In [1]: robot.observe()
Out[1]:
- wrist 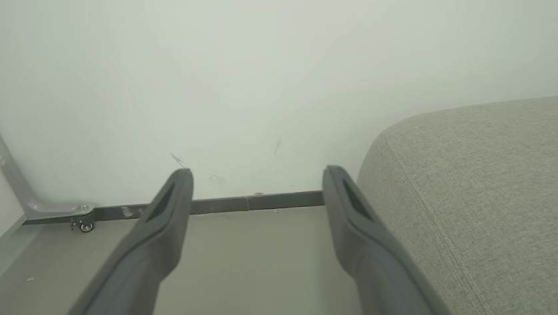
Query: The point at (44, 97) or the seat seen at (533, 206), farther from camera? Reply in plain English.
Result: Comparing the point at (44, 97) with the seat seen at (533, 206), the object at greater depth is the point at (44, 97).
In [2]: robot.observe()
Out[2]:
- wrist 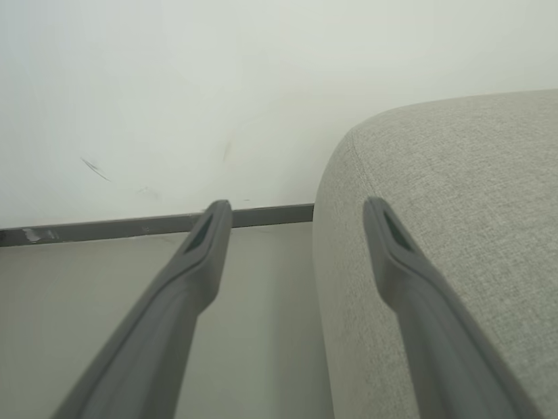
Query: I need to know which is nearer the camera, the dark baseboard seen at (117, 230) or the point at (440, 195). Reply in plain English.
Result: In the comparison between the dark baseboard seen at (117, 230) and the point at (440, 195), the closer to the camera is the point at (440, 195).
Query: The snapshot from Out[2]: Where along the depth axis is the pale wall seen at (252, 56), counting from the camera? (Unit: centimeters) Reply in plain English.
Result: The pale wall seen at (252, 56) is at a depth of 55.8 cm.
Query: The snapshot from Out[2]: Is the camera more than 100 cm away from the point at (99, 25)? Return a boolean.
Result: false
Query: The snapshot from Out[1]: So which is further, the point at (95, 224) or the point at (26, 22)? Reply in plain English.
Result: Looking at the point at (95, 224) and the point at (26, 22), the one further back is the point at (95, 224).
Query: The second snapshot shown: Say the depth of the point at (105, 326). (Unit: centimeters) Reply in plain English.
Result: The estimated depth of the point at (105, 326) from the camera is 57.1 cm.
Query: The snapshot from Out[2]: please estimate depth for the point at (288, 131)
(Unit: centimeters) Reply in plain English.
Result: The range from the camera to the point at (288, 131) is 63.6 cm.
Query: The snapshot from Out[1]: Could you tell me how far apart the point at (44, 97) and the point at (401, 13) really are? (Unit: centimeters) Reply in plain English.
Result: The distance of the point at (44, 97) from the point at (401, 13) is about 84.3 cm.
